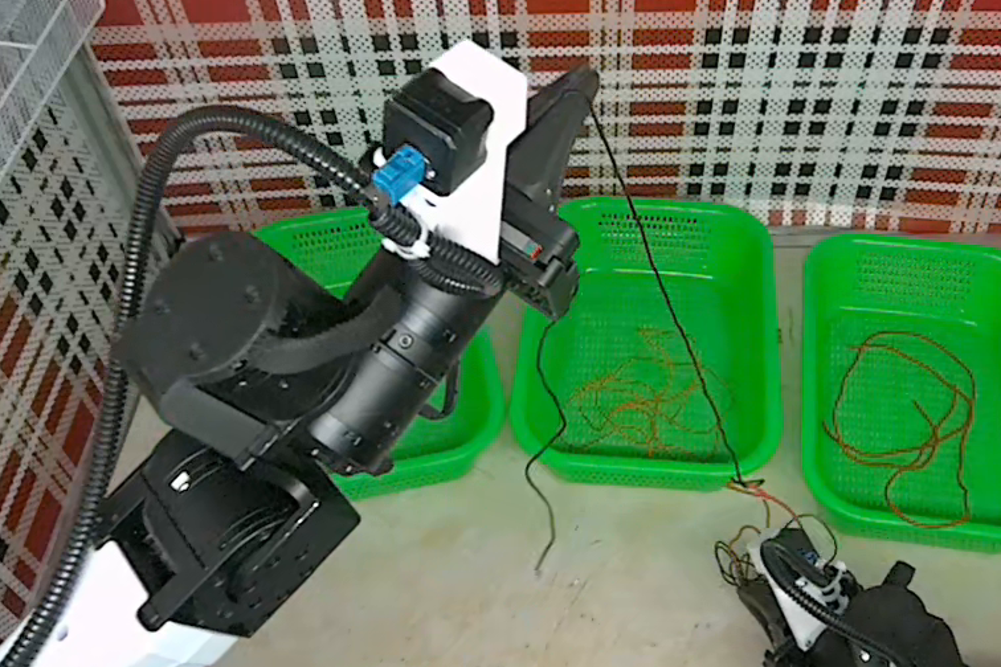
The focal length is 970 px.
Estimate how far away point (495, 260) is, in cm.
40.1
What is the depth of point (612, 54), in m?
1.08
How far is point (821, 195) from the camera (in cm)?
126.4
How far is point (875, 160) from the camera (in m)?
1.21
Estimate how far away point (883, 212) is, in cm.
126.7
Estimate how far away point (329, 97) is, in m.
1.12
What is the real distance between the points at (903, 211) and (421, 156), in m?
1.04
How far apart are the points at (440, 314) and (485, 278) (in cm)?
2.5
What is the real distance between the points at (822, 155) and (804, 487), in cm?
47.9
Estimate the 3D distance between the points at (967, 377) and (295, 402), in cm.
89.8
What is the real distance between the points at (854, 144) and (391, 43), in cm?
56.6
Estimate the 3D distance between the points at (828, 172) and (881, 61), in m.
0.17
